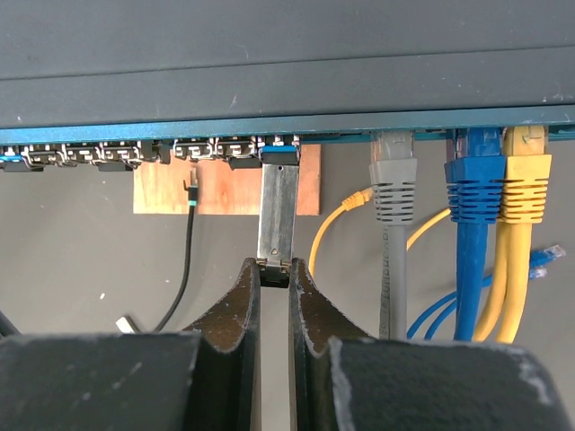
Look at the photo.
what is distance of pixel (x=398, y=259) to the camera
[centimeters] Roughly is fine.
12
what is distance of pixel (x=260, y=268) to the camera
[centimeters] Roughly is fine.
13
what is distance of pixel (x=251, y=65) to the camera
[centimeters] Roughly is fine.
11
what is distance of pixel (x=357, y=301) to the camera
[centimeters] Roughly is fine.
39
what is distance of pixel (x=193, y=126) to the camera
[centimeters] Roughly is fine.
11
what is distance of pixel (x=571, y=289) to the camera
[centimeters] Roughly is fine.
36
